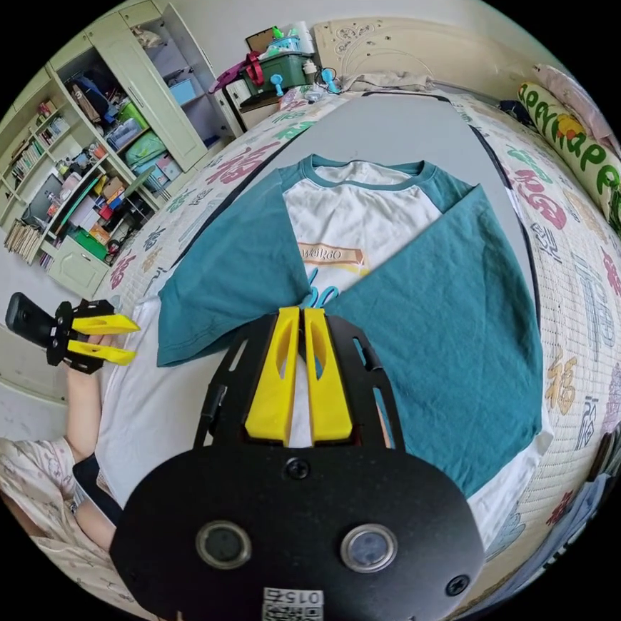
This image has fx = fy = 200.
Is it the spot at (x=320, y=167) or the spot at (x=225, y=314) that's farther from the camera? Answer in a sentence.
The spot at (x=320, y=167) sits farther back.
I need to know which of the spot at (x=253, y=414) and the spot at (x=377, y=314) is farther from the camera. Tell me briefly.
the spot at (x=377, y=314)
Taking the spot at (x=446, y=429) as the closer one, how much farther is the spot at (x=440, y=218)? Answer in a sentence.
It's 7.4 centimeters farther away.
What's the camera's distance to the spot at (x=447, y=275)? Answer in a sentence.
I'd say 15.6 centimeters.
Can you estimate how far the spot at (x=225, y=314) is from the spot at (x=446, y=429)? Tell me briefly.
Estimated: 22.3 centimeters.
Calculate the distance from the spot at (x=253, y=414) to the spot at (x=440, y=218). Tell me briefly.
24.1 centimeters
